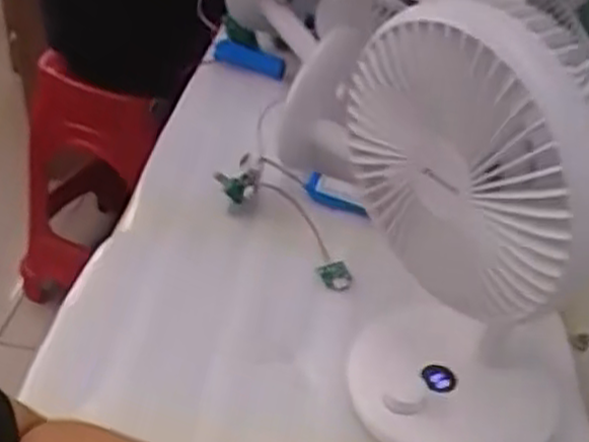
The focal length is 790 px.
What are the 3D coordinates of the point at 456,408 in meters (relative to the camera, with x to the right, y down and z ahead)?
(0.084, 0.097, 0.404)

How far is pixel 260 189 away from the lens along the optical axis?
55.3 cm

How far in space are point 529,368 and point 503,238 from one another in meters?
0.16

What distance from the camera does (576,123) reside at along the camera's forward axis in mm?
296

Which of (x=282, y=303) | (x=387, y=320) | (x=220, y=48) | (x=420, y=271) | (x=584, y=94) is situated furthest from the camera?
(x=220, y=48)

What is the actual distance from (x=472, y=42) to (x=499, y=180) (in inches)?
1.95

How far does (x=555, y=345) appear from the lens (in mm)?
418

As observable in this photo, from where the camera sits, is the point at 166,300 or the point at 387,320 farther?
the point at 166,300

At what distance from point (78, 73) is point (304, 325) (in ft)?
3.53

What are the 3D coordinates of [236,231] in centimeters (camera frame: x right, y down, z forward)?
(-4.0, 0.8, 55.3)

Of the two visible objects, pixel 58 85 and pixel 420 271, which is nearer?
pixel 420 271

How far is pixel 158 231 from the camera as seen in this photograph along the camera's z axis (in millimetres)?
551

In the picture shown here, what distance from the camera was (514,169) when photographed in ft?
0.89

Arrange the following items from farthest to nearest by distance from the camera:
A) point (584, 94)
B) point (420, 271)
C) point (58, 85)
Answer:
1. point (58, 85)
2. point (420, 271)
3. point (584, 94)

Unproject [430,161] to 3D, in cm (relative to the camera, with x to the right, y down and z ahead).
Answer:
(5.4, -2.4, 31.6)

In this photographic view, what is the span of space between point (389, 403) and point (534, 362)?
0.09 meters

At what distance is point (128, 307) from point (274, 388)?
12.4 centimetres

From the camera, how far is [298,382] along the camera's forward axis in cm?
44.7

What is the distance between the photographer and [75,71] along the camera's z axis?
140.6 cm

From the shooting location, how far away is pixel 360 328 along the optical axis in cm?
44.3

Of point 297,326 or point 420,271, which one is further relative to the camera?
point 297,326

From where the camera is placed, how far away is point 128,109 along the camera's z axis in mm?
1329

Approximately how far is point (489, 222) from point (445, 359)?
145mm
